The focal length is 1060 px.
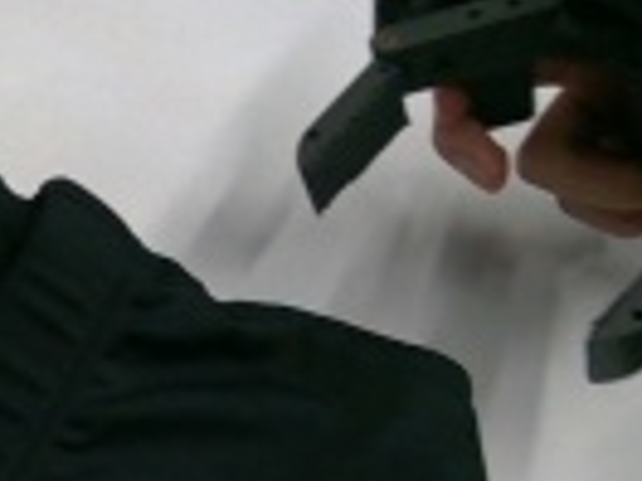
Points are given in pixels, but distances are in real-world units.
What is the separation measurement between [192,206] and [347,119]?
3.03 inches

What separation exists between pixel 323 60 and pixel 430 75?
16.8 centimetres

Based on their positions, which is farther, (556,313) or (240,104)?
(240,104)

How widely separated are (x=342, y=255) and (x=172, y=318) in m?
0.120

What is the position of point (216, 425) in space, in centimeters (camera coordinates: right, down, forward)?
(-2.5, 4.4, 24.9)

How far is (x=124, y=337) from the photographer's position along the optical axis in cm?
24.6

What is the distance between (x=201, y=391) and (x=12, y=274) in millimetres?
53

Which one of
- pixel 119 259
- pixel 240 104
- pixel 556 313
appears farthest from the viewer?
pixel 240 104

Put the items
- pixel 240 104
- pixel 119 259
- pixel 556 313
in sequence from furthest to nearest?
pixel 240 104 > pixel 556 313 > pixel 119 259

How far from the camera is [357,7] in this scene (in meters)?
0.534

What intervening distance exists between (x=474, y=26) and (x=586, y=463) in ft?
0.414

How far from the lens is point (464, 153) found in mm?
325

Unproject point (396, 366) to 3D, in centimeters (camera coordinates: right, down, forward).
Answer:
(1.8, 3.3, 28.3)

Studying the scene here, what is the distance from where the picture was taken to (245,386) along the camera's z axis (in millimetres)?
258

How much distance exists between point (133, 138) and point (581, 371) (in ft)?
0.555

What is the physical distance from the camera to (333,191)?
315 mm

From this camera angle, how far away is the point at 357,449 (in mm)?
261

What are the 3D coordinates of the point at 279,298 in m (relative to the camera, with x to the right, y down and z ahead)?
(-0.014, 0.018, 0.335)

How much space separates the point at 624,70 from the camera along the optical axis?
313 millimetres

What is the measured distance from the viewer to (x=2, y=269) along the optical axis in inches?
9.72

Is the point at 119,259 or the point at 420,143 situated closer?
the point at 119,259

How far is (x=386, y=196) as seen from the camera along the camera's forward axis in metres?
0.402
